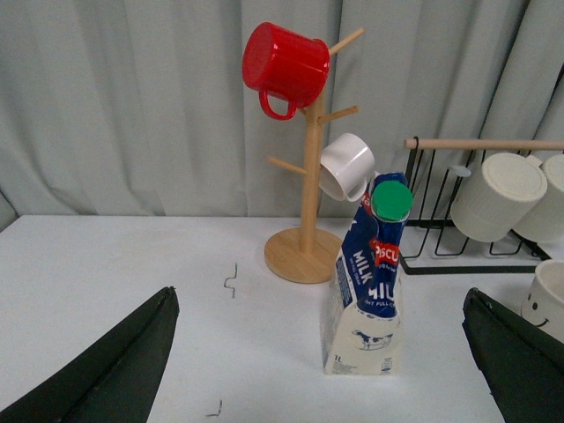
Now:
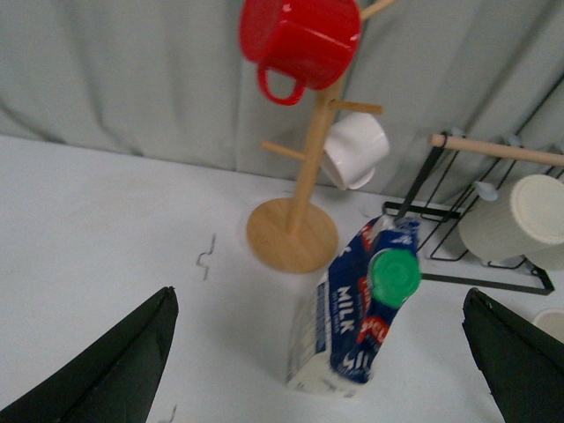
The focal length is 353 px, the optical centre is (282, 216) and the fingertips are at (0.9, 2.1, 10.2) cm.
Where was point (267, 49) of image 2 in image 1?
[264, 76]
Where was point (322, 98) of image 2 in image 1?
[311, 117]
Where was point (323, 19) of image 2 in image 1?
[302, 53]
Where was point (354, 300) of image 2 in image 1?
[368, 258]
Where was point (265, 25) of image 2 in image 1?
[261, 60]
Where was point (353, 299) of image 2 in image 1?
[367, 257]
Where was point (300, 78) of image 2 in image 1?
[291, 99]
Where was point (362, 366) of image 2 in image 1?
[386, 296]
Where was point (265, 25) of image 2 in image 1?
[261, 61]
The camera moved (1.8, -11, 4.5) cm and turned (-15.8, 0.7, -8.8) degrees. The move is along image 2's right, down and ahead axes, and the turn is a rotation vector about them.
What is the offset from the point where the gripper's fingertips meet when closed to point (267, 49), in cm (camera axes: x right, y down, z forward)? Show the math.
In image 1: (264, 76)
Lens distortion: small
Without the rotation = (264, 76) rotated by (15.8, -0.7, 8.8) degrees = (290, -56)
Shift in y = -56 − 49 = -105 px
Pixels from centre = -56 − 216 = -272 px
Depth = (focal length × move down − pixels from centre × move ahead) ÷ shift = (353 × (-11) − (-272) × 4.5) ÷ (-105) = (-3883 − (-1224)) ÷ (-105) = -2659 ÷ (-105) = 25.3 cm
Right of the camera = (x − centre x) × depth ÷ focal length = (267 − 282) × 25.3 ÷ 353 = -1.1 cm
Down from the camera = (y − centre y) × depth ÷ focal length = (49 − 216) × 25.3 ÷ 353 = -12.0 cm
From the fingertips = (right, down, depth) − fingertips = (-1.1, -12.0, 25.3) − (0.9, 2.1, 10.2) = (-2.0, -14.1, 15.1) cm
Is that point where the fingertips would close? no
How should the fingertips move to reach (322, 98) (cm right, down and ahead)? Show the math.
In image 1: (311, 117)
Lens distortion: small
Without the rotation = (311, 117) rotated by (15.8, -0.7, 8.8) degrees = (335, 7)
Shift in y = 7 − 98 = -91 px
Pixels from centre = 7 − 216 = -209 px
Depth = (focal length × move down − pixels from centre × move ahead) ÷ shift = (353 × (-11) − (-209) × 4.5) ÷ (-91) = (-3883 − (-940.5)) ÷ (-91) = -2942.5 ÷ (-91) = 32.3 cm
Right of the camera = (x − centre x) × depth ÷ focal length = (322 − 282) × 32.3 ÷ 353 = 3.7 cm
Down from the camera = (y − centre y) × depth ÷ focal length = (98 − 216) × 32.3 ÷ 353 = -10.8 cm
From the fingertips = (right, down, depth) − fingertips = (3.7, -10.8, 32.3) − (0.9, 2.1, 10.2) = (2.8, -12.9, 22.1) cm
Is that point where the fingertips would close? no
